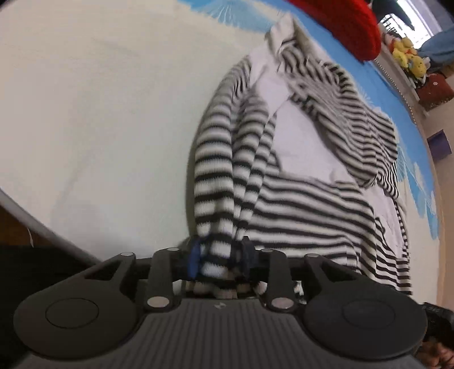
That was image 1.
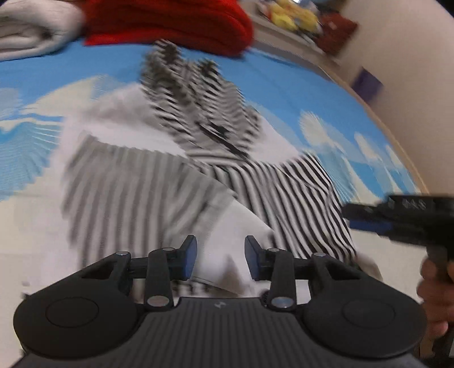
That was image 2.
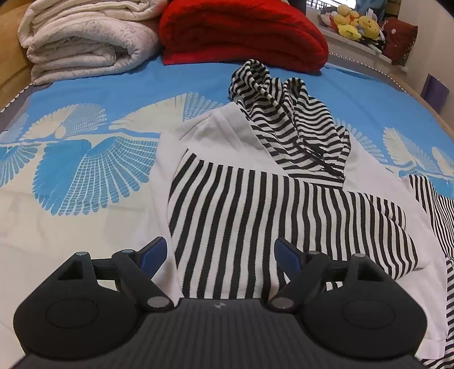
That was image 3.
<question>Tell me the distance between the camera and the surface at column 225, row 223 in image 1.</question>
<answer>It's roughly 5.8 inches from the lens.</answer>
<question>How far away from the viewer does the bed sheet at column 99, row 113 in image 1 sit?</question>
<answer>The depth is 7.1 inches.</answer>
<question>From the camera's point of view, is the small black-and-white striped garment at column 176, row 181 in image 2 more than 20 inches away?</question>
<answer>no</answer>
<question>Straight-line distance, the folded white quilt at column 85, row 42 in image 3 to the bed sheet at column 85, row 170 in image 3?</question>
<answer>My estimate is 21.1 inches.</answer>
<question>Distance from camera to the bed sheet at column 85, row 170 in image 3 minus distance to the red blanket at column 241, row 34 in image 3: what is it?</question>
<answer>Roughly -9.2 inches.</answer>
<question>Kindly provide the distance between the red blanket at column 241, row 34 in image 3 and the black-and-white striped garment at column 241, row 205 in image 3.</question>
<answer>Best guess: 21.9 inches.</answer>
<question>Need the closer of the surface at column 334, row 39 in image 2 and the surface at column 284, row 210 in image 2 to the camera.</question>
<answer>Going with the surface at column 284, row 210 in image 2.</answer>
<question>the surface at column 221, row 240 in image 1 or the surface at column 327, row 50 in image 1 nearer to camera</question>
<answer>The closer one is the surface at column 221, row 240 in image 1.</answer>
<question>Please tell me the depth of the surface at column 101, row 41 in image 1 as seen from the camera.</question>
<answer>7.8 inches.</answer>
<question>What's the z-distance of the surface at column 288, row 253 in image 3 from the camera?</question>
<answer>Depth: 4.6 inches.</answer>
